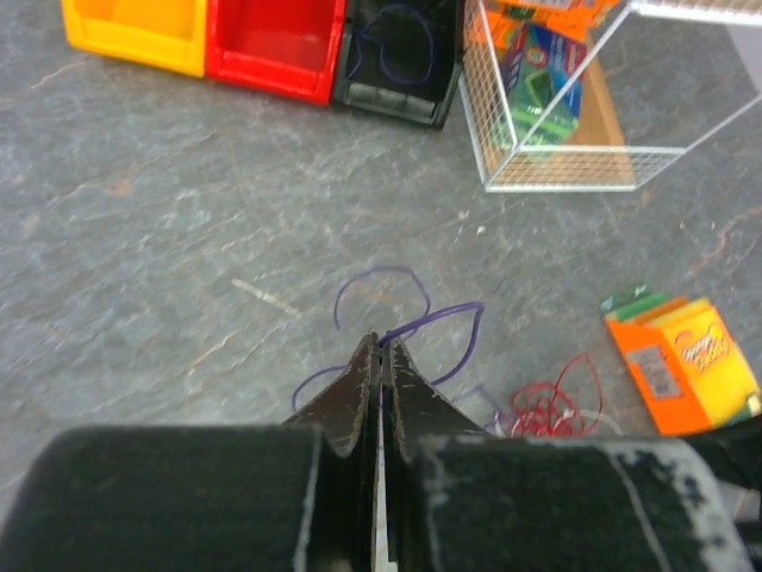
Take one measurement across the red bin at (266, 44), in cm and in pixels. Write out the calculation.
Actual size ≈ 12.0 cm
Edges: (208, 46), (337, 52)
Apparent size = √((337 - 208)² + (52 - 46)²) = 129 px
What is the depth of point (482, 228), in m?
0.49
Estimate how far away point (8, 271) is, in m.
0.38
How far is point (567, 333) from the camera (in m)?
0.48
